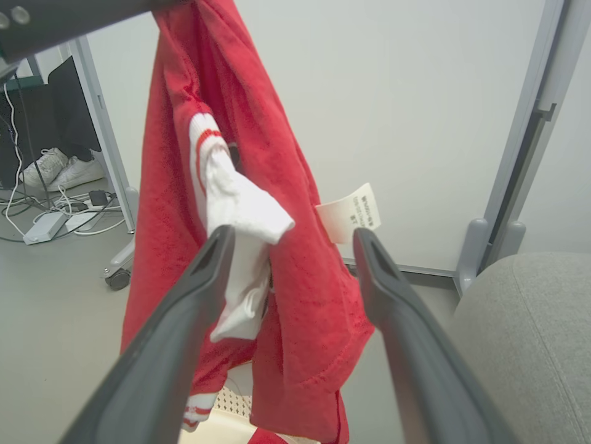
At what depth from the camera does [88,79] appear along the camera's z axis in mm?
753

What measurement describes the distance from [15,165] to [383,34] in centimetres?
172.8

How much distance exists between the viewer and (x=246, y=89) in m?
0.116

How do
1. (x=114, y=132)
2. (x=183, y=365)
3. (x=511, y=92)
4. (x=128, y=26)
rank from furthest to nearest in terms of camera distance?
(x=114, y=132), (x=128, y=26), (x=511, y=92), (x=183, y=365)

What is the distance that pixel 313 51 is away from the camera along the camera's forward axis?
61.0 centimetres

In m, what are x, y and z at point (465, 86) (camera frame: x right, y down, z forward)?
(0.331, -0.265, 0.576)

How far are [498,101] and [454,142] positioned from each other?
107 mm

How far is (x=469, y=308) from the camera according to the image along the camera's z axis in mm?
449

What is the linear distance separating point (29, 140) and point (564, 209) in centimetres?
205.8

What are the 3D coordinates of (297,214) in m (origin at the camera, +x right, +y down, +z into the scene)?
(0.001, -0.003, 0.124)

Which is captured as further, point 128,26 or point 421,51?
point 128,26

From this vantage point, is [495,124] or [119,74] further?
[119,74]

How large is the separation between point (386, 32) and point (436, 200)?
0.376 metres

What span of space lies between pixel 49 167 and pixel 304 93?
1467 mm

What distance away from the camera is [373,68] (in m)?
0.599

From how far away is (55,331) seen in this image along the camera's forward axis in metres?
0.751

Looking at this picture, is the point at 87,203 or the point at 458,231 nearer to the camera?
the point at 458,231

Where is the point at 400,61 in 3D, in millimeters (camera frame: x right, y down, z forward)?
(205, -315, 582)

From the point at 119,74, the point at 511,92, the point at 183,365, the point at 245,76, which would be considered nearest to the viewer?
the point at 183,365

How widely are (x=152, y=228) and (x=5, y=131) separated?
5.781 feet

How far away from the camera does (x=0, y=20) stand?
0.107 m

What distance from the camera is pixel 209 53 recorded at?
12.2cm

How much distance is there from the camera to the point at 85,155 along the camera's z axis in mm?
1589
